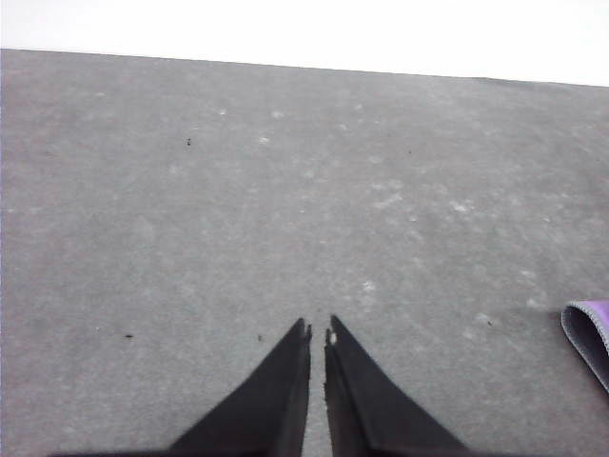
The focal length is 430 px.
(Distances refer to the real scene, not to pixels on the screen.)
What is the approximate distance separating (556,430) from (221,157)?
13.68 inches

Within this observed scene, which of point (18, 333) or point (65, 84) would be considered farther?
point (65, 84)

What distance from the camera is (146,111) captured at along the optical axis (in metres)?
0.50

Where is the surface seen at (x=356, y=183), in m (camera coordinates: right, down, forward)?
(0.038, -0.043, 0.416)

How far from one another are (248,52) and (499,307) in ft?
1.81

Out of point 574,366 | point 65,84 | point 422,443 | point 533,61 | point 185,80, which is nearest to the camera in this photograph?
point 422,443

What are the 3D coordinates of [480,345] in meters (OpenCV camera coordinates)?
(0.101, 0.073, 0.268)

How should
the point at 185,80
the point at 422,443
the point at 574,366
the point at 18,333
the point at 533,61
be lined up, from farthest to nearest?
the point at 533,61
the point at 185,80
the point at 574,366
the point at 18,333
the point at 422,443

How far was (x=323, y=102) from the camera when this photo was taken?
584 mm

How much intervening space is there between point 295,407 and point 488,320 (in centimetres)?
23.4

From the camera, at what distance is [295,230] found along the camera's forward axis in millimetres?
345

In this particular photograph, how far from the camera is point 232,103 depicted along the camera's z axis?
548 mm

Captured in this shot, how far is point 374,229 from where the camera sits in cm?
35.7

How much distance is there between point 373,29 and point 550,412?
0.60m

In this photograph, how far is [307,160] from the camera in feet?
1.46

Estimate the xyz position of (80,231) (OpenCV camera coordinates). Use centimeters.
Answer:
(-17.2, 0.3, 31.6)

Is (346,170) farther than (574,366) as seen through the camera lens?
Yes

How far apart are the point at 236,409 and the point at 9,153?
16.66 inches

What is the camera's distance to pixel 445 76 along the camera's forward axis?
73.9 cm

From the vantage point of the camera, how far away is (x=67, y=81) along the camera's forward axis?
54.9 centimetres

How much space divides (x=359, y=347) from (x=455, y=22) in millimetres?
710

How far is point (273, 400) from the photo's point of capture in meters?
0.08

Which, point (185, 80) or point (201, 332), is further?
point (185, 80)
